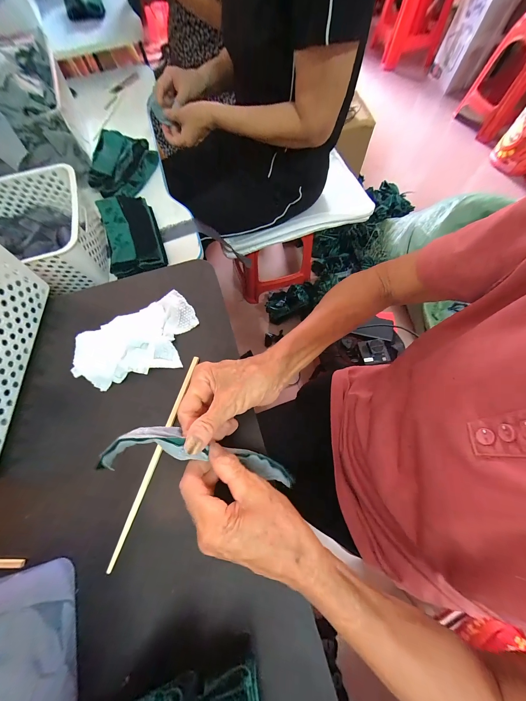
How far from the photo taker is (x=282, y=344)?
25.8 centimetres

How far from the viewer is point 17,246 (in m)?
0.484

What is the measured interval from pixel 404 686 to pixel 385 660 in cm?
2.2

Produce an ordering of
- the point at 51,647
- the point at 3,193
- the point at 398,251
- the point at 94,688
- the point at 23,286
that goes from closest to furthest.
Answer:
the point at 51,647
the point at 94,688
the point at 23,286
the point at 3,193
the point at 398,251

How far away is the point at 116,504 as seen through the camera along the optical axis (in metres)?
0.323

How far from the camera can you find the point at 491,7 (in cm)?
109.1

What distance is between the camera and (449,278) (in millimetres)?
252

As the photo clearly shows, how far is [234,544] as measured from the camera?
0.568 feet

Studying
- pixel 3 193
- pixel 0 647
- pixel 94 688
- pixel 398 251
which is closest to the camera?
pixel 0 647

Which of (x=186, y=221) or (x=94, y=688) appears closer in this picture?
(x=94, y=688)

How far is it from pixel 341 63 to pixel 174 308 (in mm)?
504

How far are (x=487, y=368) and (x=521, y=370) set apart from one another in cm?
2.3

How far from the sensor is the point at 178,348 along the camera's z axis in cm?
32.2

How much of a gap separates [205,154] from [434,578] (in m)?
0.944

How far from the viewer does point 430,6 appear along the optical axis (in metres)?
1.192

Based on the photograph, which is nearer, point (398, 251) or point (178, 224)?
point (178, 224)

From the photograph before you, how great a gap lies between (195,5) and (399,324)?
1.265 meters

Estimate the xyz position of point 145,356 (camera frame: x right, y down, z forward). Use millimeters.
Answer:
(-150, 8, 306)

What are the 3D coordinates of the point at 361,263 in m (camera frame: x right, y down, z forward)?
(0.461, -0.409, 1.128)

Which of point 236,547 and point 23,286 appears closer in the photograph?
point 236,547

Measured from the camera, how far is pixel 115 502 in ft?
1.063

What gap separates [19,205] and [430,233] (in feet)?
4.155

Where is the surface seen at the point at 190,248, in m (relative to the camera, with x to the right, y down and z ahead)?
(-0.154, -0.218, 0.511)
